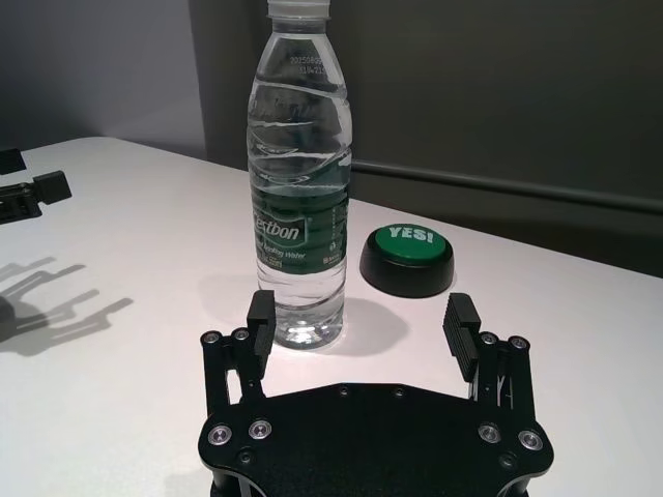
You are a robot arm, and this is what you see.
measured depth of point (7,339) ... 298 millimetres.
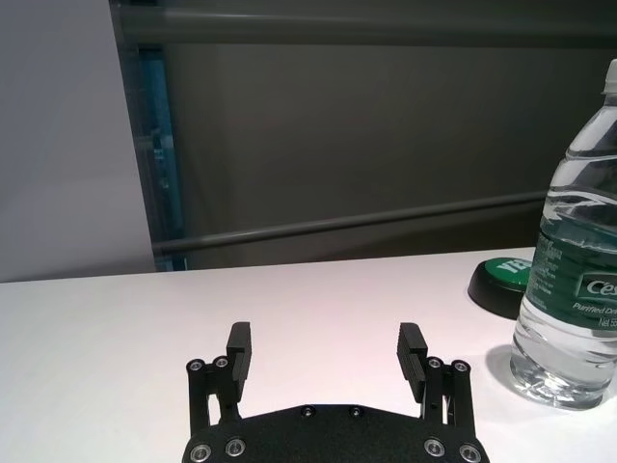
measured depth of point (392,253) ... 1084 millimetres.
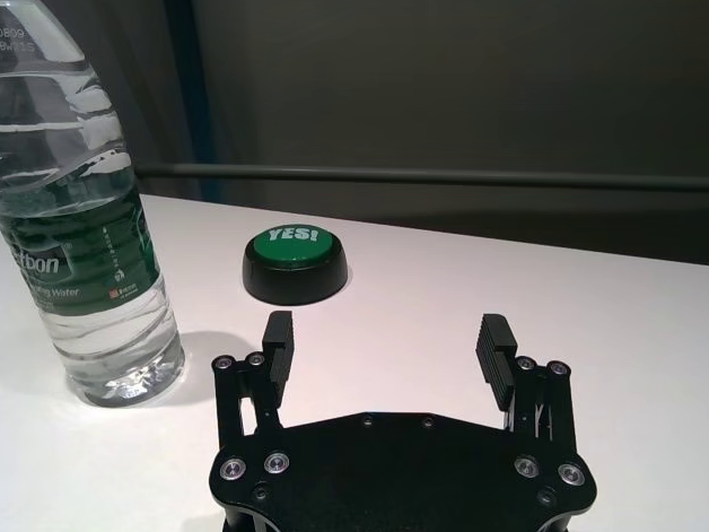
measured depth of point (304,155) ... 941 millimetres.
